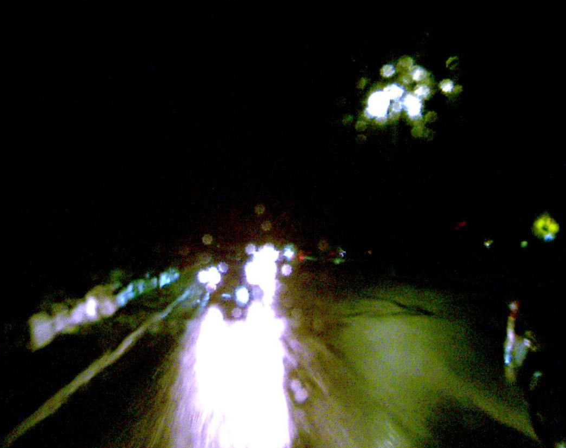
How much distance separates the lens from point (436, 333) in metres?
9.75

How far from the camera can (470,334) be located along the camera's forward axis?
9.50 metres

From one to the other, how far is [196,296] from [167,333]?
816cm

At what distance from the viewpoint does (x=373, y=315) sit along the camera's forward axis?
12515mm

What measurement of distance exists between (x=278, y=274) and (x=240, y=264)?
1683 cm

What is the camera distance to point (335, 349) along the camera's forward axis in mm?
8263

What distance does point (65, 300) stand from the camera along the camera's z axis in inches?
315

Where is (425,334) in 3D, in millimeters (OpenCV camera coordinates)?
(2763, 2135, 9693)

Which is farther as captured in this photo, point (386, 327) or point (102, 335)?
point (386, 327)

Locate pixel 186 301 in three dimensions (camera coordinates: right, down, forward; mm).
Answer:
(-3355, 2672, 16869)

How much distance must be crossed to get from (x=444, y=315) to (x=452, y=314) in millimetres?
459

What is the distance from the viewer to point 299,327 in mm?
10705

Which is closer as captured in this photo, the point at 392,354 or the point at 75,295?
the point at 392,354

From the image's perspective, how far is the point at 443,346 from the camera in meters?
8.43

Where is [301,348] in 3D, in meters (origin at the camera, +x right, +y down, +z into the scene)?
(0.32, 2.11, 8.30)

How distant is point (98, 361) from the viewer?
6.81 m

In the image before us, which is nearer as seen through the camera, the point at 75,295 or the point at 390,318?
the point at 75,295

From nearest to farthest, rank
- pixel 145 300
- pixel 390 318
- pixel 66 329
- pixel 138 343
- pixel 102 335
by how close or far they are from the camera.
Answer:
pixel 66 329 → pixel 102 335 → pixel 138 343 → pixel 390 318 → pixel 145 300

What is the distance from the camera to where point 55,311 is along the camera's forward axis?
24.4 ft

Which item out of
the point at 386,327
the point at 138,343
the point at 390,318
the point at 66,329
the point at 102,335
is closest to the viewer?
the point at 66,329

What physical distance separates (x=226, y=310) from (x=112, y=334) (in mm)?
5759

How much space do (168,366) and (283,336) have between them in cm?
294

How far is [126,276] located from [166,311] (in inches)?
56.2
